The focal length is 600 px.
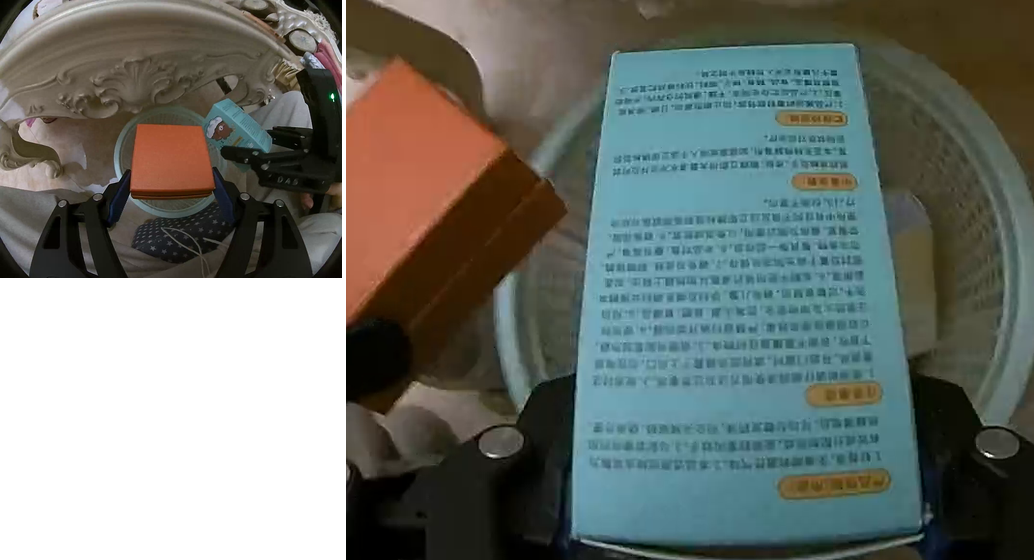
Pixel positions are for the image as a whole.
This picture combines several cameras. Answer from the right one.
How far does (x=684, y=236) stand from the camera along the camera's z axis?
0.087 m

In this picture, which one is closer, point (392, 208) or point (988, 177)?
point (392, 208)

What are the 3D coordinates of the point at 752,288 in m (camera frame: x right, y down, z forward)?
(0.009, 0.001, 0.082)

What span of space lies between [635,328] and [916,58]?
8.51 inches

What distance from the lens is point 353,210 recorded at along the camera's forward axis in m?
0.125

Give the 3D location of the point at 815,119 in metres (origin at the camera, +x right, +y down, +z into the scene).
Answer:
(0.021, -0.026, 0.093)

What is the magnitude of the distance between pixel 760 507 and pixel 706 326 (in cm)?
2.6

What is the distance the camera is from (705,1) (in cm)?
22.5

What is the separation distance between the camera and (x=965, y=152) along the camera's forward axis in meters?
0.235

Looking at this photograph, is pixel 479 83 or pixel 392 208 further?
pixel 479 83

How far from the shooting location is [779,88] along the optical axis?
0.096 m

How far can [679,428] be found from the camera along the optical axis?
0.076 meters

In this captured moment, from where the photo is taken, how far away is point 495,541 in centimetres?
6.6

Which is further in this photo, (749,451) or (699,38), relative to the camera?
(699,38)

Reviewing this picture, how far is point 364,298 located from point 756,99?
0.089m

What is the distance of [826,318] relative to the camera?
0.080 m
